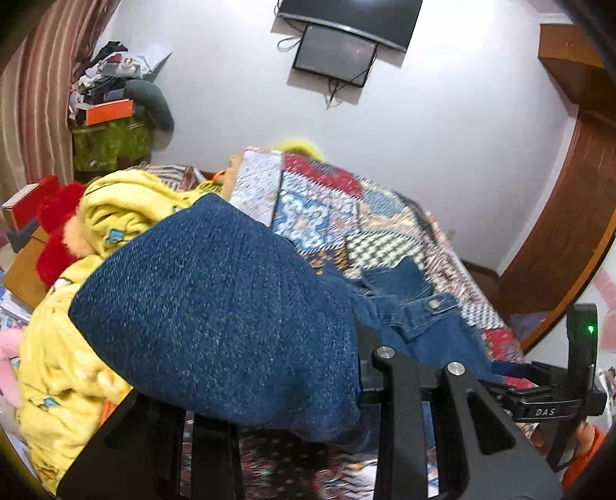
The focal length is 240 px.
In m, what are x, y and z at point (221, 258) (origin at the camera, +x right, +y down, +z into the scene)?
(-0.024, 0.003, 0.063)

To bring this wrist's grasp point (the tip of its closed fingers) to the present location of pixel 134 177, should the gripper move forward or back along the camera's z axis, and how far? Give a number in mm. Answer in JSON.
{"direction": "forward", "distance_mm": 204}

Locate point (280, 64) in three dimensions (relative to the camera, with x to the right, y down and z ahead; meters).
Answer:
(-0.149, -0.994, 0.989)

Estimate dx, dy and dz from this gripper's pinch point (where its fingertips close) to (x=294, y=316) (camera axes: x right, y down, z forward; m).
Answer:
(-0.004, -0.014, -0.063)

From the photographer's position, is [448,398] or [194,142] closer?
[448,398]

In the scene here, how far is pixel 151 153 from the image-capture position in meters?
1.257

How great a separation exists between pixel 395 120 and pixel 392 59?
0.382m

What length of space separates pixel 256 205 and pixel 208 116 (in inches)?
42.47

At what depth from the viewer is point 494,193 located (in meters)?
1.364

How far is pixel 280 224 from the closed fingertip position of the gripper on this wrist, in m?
0.387

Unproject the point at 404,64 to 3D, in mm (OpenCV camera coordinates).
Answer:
(537, -1026, 943)

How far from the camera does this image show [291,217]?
1.697ft

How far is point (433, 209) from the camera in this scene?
149.0 cm

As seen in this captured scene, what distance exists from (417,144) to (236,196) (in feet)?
4.060

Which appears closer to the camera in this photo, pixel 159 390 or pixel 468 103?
pixel 159 390

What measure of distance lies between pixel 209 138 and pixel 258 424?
150.3 cm

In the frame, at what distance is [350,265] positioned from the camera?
45.2 cm

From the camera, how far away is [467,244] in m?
1.658

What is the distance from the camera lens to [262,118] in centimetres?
118.1

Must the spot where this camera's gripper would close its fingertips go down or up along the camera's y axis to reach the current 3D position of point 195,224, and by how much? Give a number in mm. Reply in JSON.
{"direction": "up", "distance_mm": 42}

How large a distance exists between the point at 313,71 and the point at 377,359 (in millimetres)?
1297

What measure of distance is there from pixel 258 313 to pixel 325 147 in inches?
53.86

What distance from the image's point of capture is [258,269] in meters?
0.069

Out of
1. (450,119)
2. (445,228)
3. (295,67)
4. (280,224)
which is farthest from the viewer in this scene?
(445,228)

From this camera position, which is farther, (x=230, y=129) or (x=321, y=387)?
(x=230, y=129)

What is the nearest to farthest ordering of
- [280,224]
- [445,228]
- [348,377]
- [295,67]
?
[348,377], [280,224], [295,67], [445,228]

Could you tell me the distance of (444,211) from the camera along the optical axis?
1491 mm
